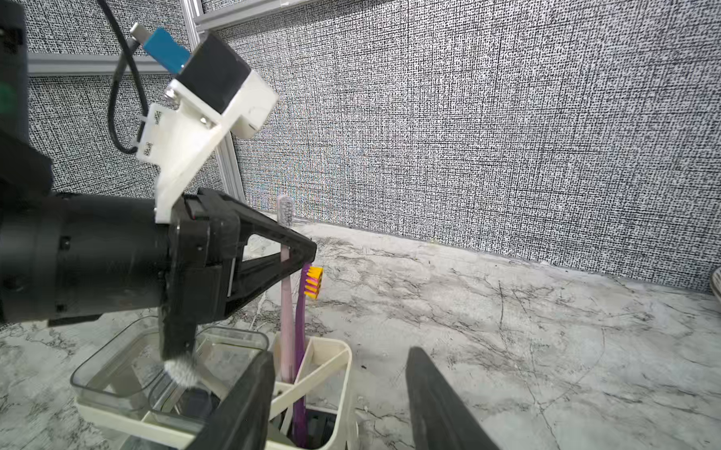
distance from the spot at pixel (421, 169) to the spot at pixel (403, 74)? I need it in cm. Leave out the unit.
17.2
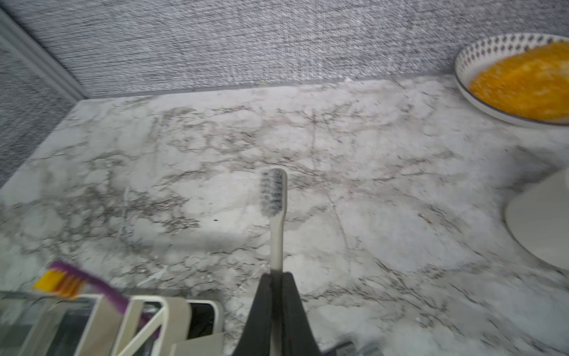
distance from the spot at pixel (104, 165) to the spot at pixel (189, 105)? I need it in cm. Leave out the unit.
23.0
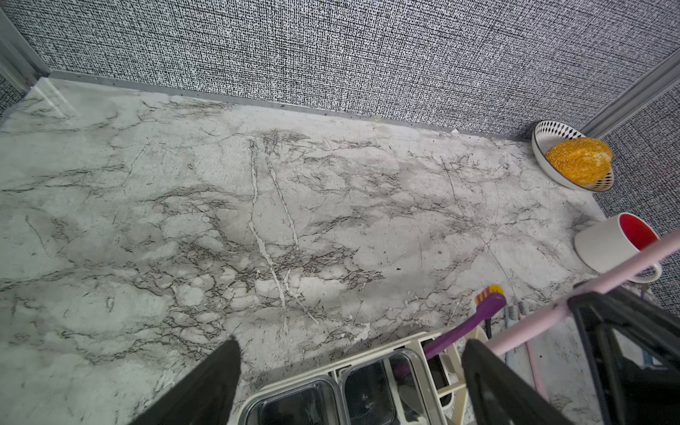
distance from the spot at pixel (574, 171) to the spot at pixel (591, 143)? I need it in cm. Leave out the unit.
7.0
